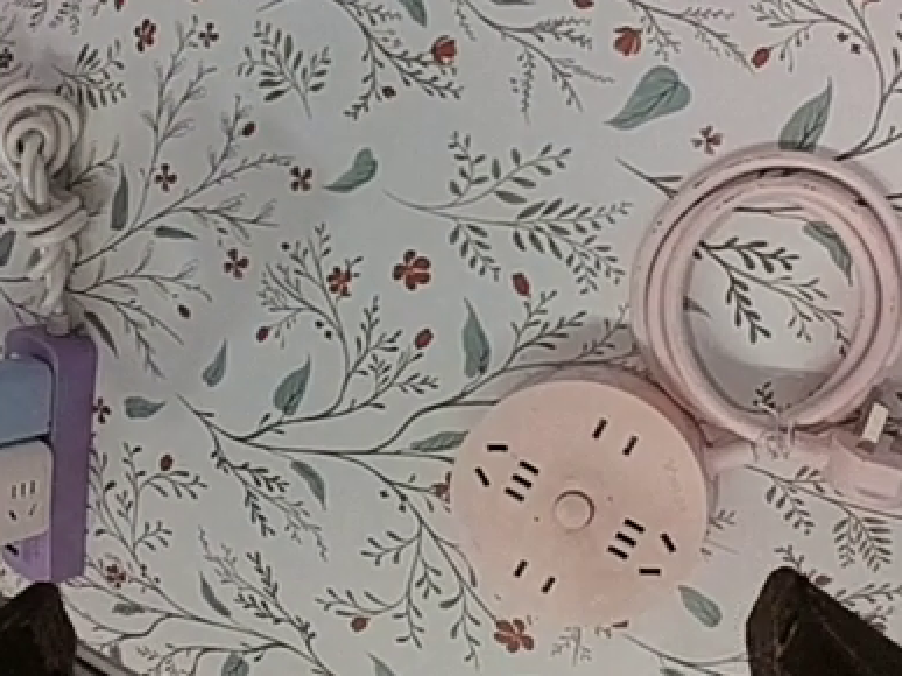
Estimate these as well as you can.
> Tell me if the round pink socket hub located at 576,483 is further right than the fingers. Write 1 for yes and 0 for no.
1
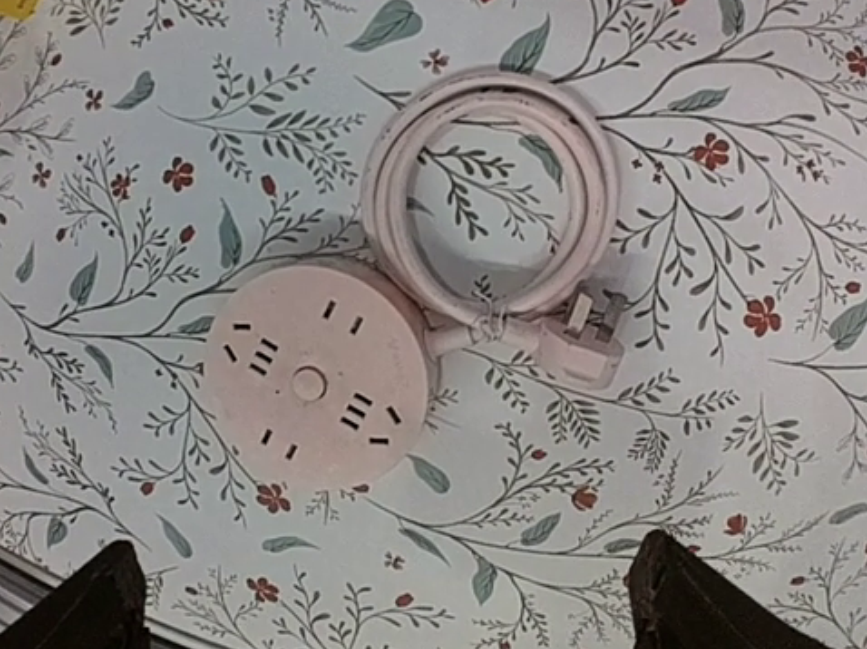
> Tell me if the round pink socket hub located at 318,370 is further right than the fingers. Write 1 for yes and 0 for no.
0
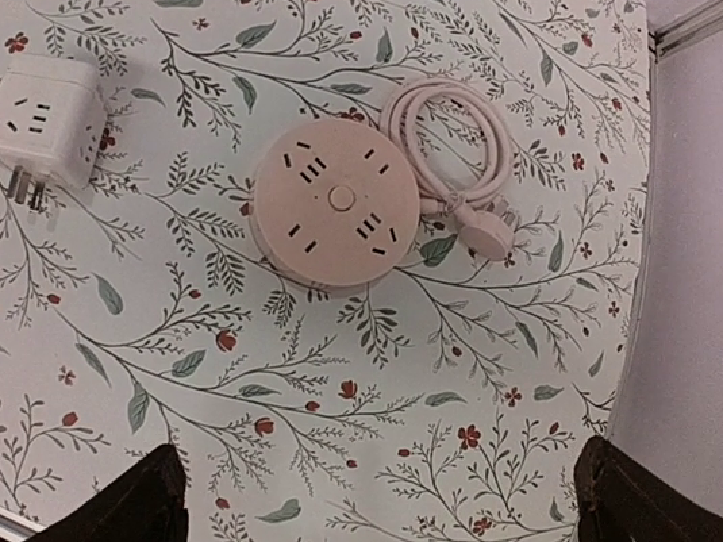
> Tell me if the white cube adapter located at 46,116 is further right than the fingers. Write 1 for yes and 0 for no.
0
